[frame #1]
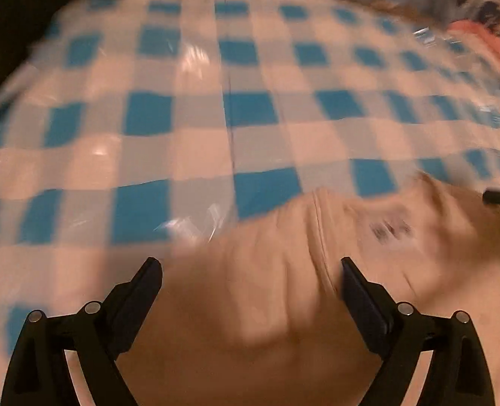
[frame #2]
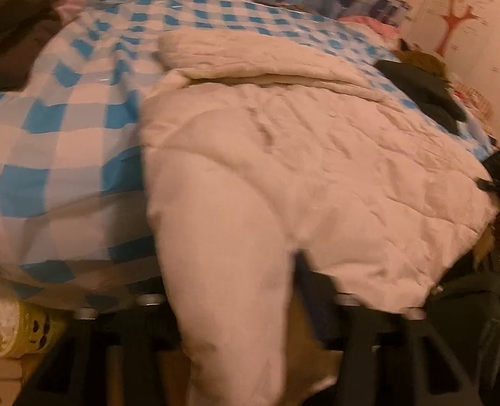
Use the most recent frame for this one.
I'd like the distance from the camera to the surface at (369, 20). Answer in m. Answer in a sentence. The image puts the surface at (369, 20) at a depth of 1.071 metres.
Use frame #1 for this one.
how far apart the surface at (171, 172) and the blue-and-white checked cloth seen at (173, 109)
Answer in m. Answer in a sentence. The Euclidean distance from the surface at (171, 172) to the blue-and-white checked cloth seen at (173, 109) measures 0.076 metres.
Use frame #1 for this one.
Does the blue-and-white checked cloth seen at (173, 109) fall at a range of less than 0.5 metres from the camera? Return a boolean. True
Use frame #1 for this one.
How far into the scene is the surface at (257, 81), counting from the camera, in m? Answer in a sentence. The surface at (257, 81) has a depth from the camera of 0.253 metres.
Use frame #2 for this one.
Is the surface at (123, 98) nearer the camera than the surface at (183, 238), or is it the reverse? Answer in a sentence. Depth-wise, of the surface at (123, 98) and the surface at (183, 238), the nearer is the surface at (183, 238).
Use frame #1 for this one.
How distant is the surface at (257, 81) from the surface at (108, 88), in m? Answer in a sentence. The distance from the surface at (108, 88) to the surface at (257, 81) is 0.174 metres.
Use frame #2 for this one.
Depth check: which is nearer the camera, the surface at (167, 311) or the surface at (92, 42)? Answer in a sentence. In the depth comparison of the surface at (167, 311) and the surface at (92, 42), the closer one is the surface at (167, 311).
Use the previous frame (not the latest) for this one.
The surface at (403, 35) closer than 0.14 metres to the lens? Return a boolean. False
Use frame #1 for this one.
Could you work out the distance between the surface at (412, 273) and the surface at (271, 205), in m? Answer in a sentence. Measured in 3D, the distance from the surface at (412, 273) to the surface at (271, 205) is 0.123 metres.
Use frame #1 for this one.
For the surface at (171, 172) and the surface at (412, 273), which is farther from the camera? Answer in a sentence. Of the surface at (171, 172) and the surface at (412, 273), the more distant from the viewpoint is the surface at (171, 172).
